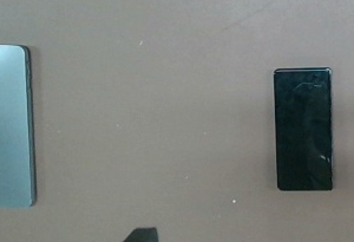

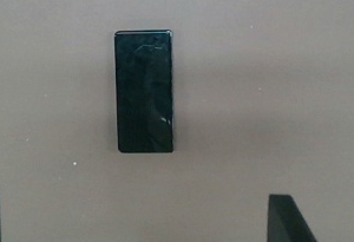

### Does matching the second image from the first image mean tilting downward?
yes

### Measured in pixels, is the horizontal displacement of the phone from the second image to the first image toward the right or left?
right

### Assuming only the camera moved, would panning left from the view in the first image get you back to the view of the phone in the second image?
no

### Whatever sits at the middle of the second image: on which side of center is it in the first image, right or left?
right

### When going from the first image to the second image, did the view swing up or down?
down

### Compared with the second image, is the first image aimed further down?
no

